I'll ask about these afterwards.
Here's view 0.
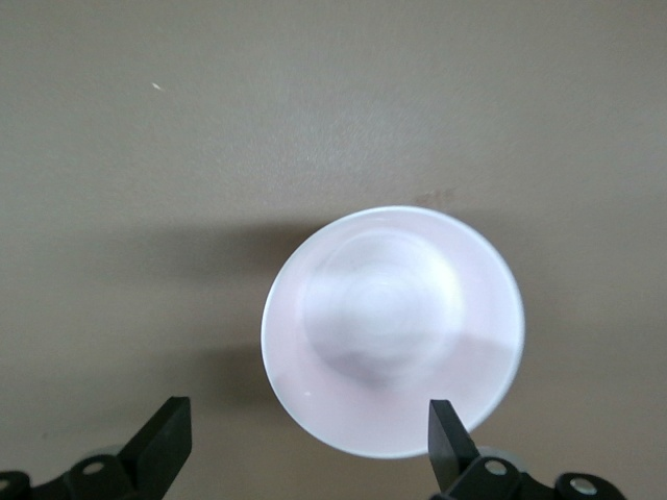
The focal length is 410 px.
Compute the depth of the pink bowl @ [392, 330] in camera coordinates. roughly 21.3cm
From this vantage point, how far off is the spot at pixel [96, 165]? roughly 20.6cm
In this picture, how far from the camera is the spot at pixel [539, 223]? roughly 22.2cm
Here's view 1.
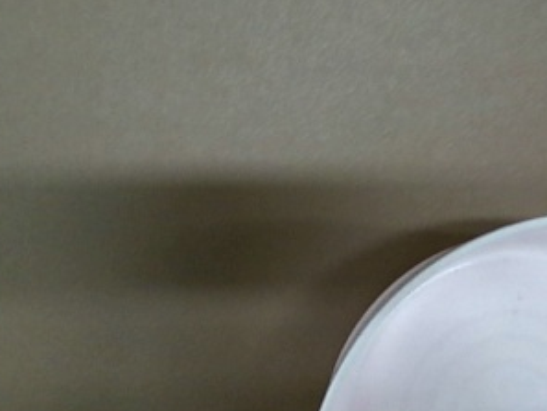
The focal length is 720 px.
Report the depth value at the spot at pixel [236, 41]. roughly 17.9cm
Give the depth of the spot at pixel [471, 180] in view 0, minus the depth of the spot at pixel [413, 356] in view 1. 4.0cm
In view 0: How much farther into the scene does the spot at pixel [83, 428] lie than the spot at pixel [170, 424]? roughly 9.2cm
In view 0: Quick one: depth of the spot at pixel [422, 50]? roughly 20.5cm
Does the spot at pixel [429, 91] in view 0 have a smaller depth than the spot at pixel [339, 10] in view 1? no
